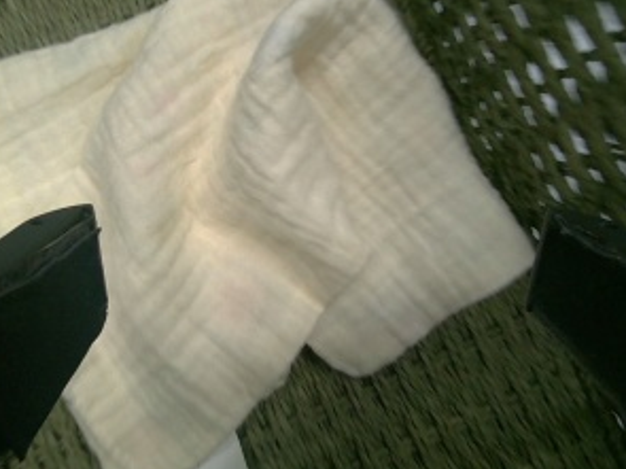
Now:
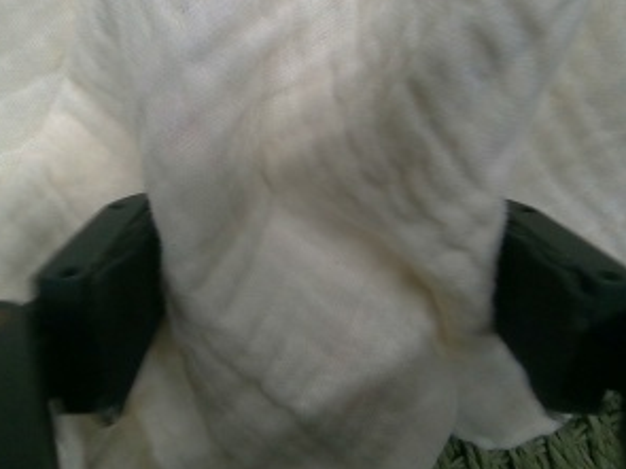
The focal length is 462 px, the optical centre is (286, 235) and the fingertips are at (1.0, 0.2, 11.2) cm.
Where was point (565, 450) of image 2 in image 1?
[419, 372]
